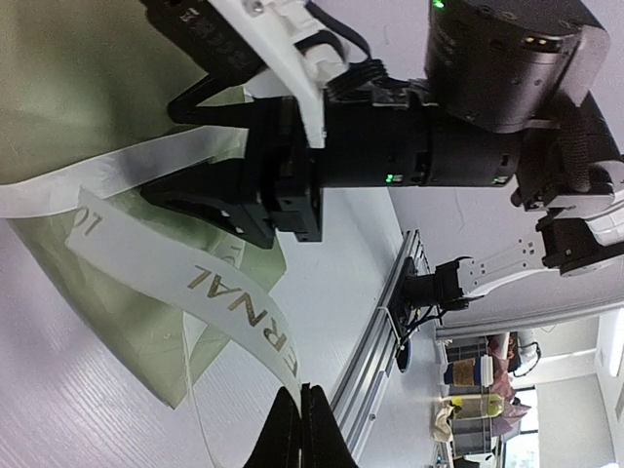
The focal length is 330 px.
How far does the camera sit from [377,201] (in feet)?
2.09

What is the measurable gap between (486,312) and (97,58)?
909 mm

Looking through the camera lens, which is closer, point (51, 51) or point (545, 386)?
point (51, 51)

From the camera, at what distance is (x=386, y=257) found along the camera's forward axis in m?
0.62

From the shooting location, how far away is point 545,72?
3.42 inches

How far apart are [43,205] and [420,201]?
71.8cm

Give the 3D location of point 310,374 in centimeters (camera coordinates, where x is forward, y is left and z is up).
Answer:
(34.0, -0.8, -16.1)

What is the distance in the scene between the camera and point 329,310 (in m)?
0.40

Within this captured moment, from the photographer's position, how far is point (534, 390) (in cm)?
433.7

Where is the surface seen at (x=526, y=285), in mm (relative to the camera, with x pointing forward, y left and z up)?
(682, -546, -140)

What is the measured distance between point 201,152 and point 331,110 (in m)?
0.11

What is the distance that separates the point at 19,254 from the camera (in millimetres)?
135

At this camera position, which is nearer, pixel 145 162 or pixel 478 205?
pixel 145 162

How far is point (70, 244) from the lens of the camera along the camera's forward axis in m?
0.14

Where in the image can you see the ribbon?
(229, 297)

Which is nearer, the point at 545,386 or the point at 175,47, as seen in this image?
the point at 175,47

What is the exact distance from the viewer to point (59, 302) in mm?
151

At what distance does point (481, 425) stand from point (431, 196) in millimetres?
963
